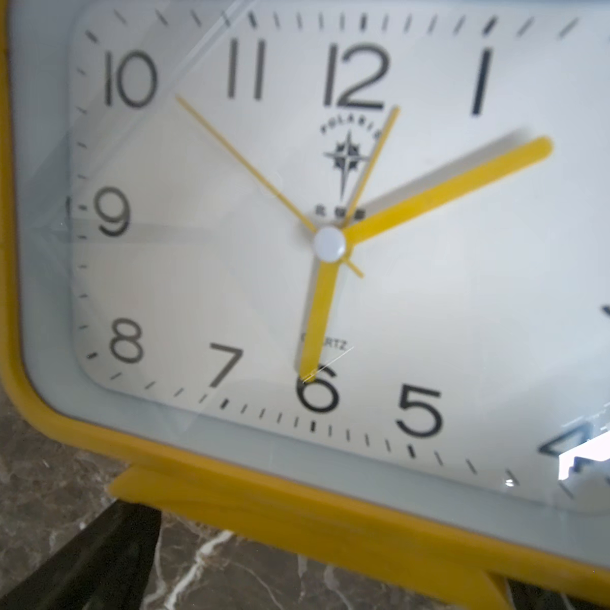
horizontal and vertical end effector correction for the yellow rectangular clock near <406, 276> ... Right 0.015 m, up 0.062 m
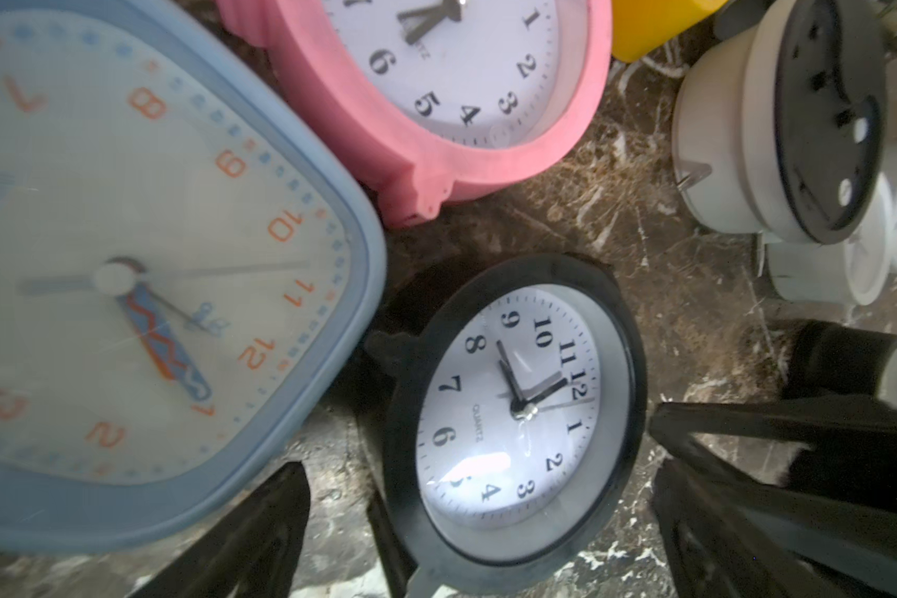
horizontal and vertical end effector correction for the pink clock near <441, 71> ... Left 0.012 m, up 0.093 m
